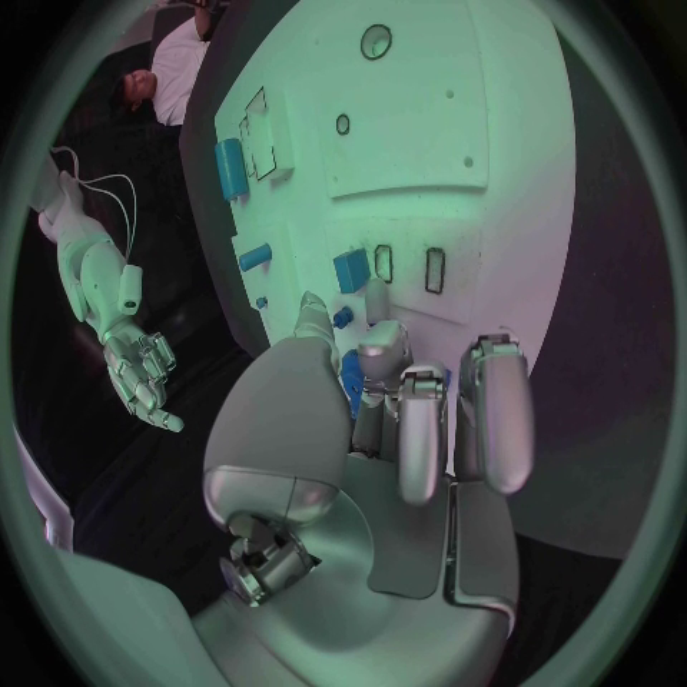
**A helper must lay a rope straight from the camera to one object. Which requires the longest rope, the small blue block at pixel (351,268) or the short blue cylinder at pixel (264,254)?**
the short blue cylinder

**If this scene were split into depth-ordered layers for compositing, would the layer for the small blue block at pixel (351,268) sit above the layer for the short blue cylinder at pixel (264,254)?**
yes

